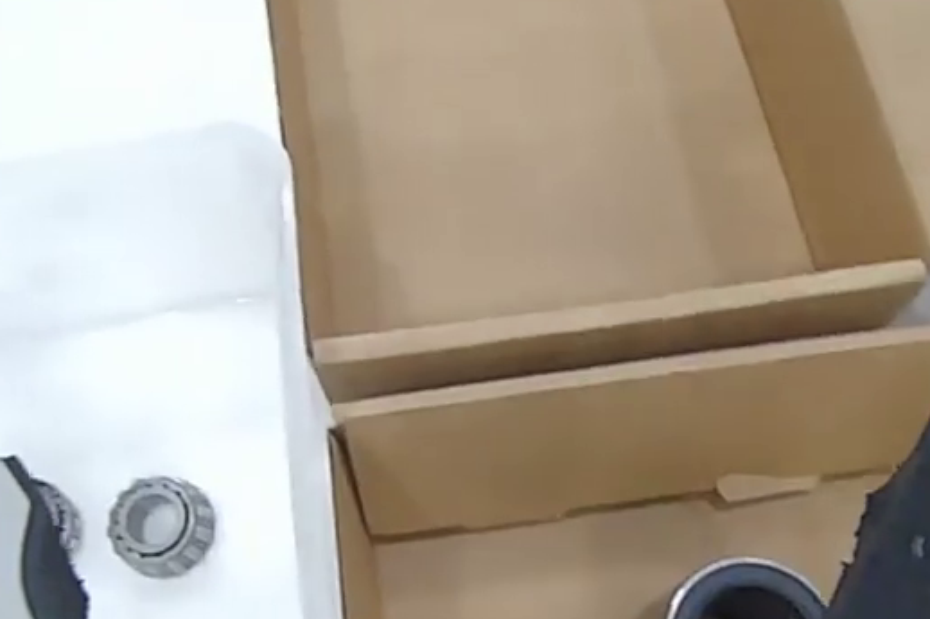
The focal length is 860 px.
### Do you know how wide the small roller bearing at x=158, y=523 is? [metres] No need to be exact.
About 0.04 metres

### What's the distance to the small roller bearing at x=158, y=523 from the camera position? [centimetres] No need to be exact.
About 33 centimetres

